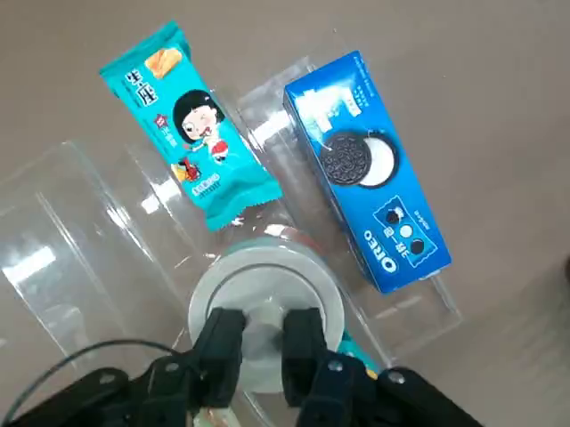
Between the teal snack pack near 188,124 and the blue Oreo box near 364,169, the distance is 12.7 cm.
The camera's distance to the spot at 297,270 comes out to 16.5 cm.
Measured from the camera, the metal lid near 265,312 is 14.6 cm away.
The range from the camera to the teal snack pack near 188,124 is 20.6 cm.
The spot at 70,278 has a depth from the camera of 33.9 cm.
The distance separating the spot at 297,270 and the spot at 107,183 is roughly 25.0 cm.
